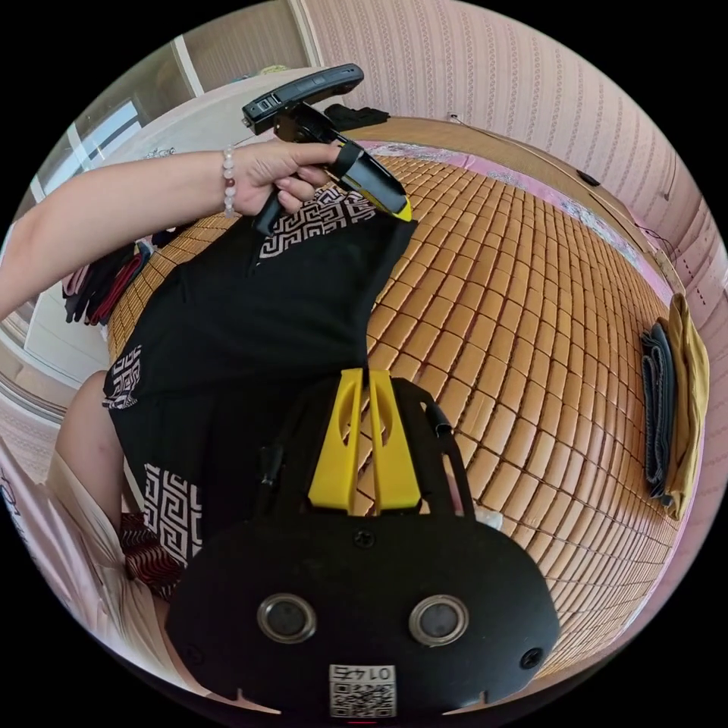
### What distance is the spot at pixel (435, 488) from the camera at?
6.0 cm

### what depth is the spot at pixel (203, 382) at
20.4 cm

### From the spot at pixel (513, 478), how far is the spot at pixel (301, 262)?
33.2 cm

### I'd like the distance from the camera to the spot at pixel (377, 248).
24.0 cm

### Is it the case that the spot at pixel (473, 469) lies farther from the camera than the spot at pixel (301, 262)?
nope

### How far away does the spot at pixel (323, 332) sit from the point where this was shot?
20.5 cm

### What depth would a depth sensor at the camera report for the spot at pixel (513, 478)?
14.2 cm

